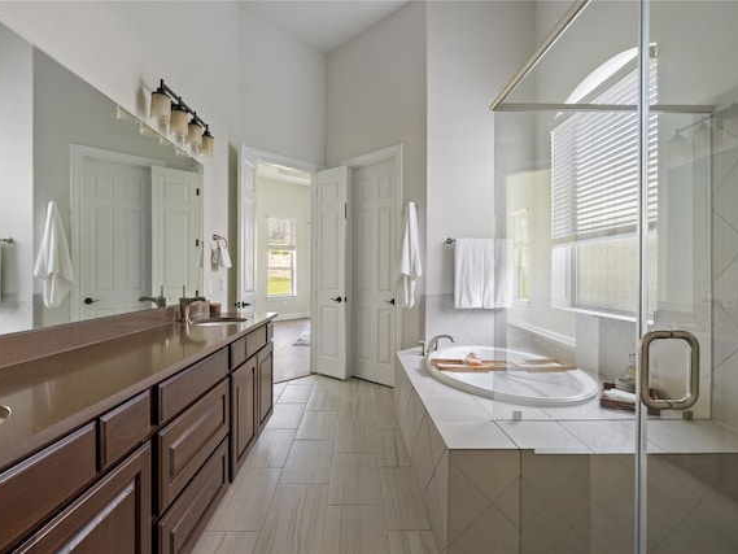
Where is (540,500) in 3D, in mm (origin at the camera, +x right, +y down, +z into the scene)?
(650, 850, 1368)

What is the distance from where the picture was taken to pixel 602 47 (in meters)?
1.43

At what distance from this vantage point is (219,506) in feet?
5.56

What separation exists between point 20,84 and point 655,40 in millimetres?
2138

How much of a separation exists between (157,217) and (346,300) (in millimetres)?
2064

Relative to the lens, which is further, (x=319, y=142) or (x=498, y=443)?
(x=319, y=142)

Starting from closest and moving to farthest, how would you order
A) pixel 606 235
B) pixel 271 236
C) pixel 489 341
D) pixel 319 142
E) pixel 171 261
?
pixel 606 235, pixel 171 261, pixel 489 341, pixel 319 142, pixel 271 236

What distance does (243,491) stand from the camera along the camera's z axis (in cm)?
183

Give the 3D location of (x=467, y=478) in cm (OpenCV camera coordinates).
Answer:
(38, 77, 137)

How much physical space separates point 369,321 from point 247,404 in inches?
74.9

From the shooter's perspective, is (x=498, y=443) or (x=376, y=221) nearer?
(x=498, y=443)

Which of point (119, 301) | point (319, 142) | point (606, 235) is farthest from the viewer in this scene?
point (319, 142)

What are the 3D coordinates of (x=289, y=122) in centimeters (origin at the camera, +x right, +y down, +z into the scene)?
(-85, -164, 374)

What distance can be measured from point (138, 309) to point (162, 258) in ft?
1.22

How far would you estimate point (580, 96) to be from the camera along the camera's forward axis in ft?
5.23

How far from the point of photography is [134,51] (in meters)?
1.86

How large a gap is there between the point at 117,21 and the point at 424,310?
281cm

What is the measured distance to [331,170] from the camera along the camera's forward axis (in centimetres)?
378

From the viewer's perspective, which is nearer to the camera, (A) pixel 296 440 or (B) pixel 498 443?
(B) pixel 498 443

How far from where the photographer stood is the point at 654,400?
1.10 m

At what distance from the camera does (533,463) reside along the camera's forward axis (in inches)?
55.3

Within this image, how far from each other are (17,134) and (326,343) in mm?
3061

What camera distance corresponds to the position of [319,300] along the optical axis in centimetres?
388
